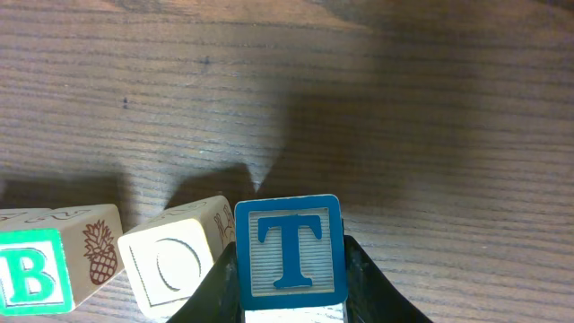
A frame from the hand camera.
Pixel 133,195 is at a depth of five inches.
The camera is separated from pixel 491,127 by four inches.
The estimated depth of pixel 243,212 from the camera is three inches.
